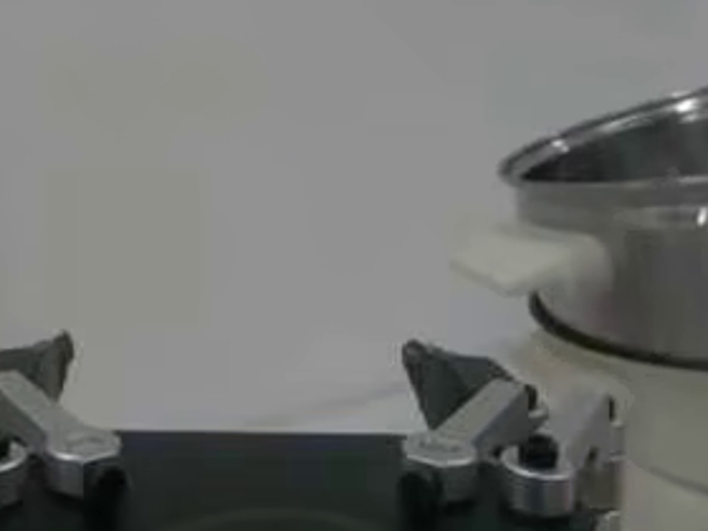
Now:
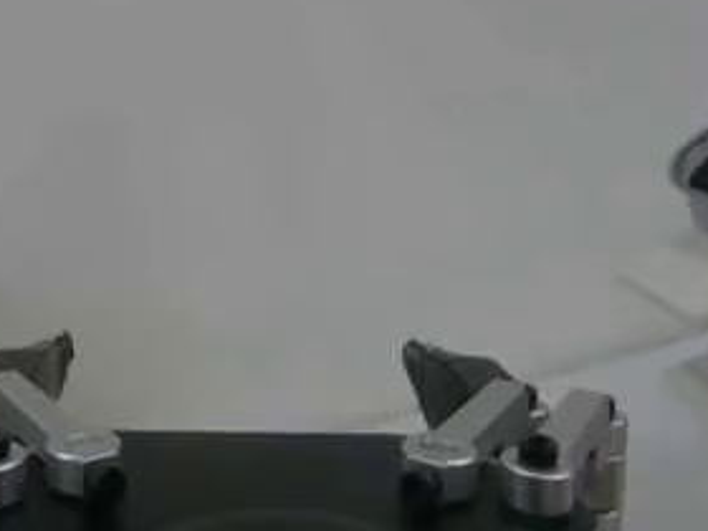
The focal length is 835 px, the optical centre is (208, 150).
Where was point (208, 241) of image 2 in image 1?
[79, 245]
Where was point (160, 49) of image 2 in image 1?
[43, 50]
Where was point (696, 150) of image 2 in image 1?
[526, 157]
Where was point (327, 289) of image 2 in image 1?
[194, 298]
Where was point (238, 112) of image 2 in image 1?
[117, 117]
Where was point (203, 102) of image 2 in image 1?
[83, 105]
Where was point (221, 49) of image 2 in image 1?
[104, 54]
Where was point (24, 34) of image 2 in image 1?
out of view
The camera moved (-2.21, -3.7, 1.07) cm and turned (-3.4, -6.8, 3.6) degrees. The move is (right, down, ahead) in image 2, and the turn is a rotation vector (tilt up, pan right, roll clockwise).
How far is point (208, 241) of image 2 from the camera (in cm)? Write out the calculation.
Same point in image 1: (79, 245)
Lens distortion: small
Without the rotation = (79, 245) rotated by (3.4, 6.8, -3.6) degrees = (184, 199)
Shift in y = 199 - 241 = -42 px
Pixels from centre = 199 - 150 = 49 px
Depth = (focal length · move down - pixels from centre · move ahead) / shift = (835 · (-3.7) - 49 · 1.07) / (-42) = (-3089.5 - 52.43) / (-42) = -3141.93 / (-42) = 74.8 cm
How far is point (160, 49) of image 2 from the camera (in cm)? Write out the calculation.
Same point in image 1: (43, 50)
Lens distortion: small
Without the rotation = (43, 50) rotated by (3.4, 6.8, -3.6) degrees = (136, 9)
Shift in y = 9 - 49 = -40 px
Pixels from centre = 9 - 150 = -141 px
Depth = (focal length · move down - pixels from centre · move ahead) / shift = (835 · (-3.7) - (-141) · 1.07) / (-40) = (-3089.5 - (-150.87)) / (-40) = -2938.63 / (-40) = 73.5 cm
